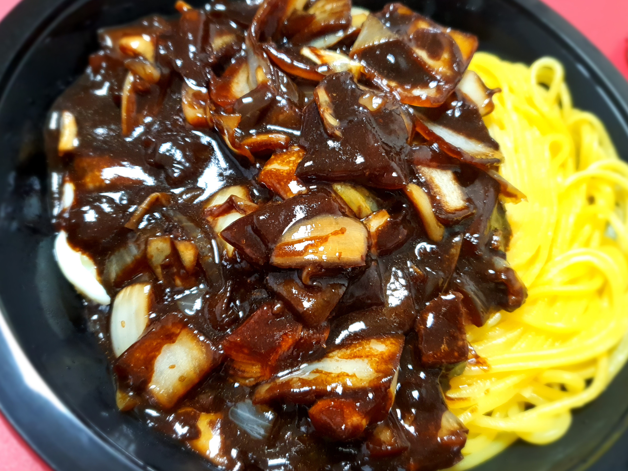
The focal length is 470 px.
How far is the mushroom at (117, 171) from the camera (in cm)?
14.1
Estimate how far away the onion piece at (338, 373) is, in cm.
11.7
